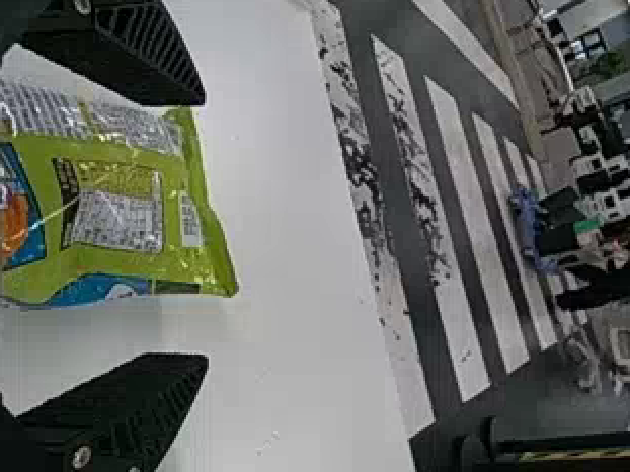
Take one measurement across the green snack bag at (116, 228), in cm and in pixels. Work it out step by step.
Actual size ≈ 12.9 cm
Opposite edges: (112, 106), (119, 296)
Size in pixels = √((119 − 112)² + (296 − 106)²) = 190 px
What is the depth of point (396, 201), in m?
2.372
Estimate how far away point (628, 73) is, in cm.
1179.7
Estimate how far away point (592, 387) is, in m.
4.687
